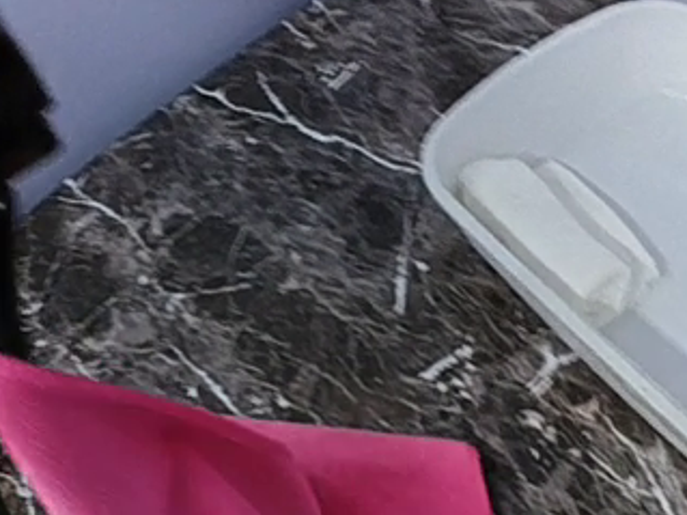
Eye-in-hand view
I'd like to know which is nearer the camera: the spot at pixel x=530, y=457 or the spot at pixel x=123, y=162. Use a full sentence. Comparing the spot at pixel x=530, y=457 with the spot at pixel x=123, y=162, the nearer to the camera is the spot at pixel x=530, y=457.
What's the depth of the spot at pixel x=110, y=281 in this frame? A rough figure will do. Use a full sentence. The camera sees the spot at pixel x=110, y=281 at a depth of 605 mm.
What depth does the camera see the spot at pixel x=212, y=378 at? A rough figure will do. Use a full sentence. The estimated depth of the spot at pixel x=212, y=378 from the camera is 521 mm.
Guess how far the spot at pixel x=461, y=345 is from the lens. A rough figure will do. Use a full sentence. The distance from the camera to the spot at pixel x=461, y=345 comes out to 485 mm.
Estimate the camera's range to the spot at pixel x=149, y=179. A rough figure will do. Use a full sentence. The photo places the spot at pixel x=149, y=179 at a depth of 668 mm.
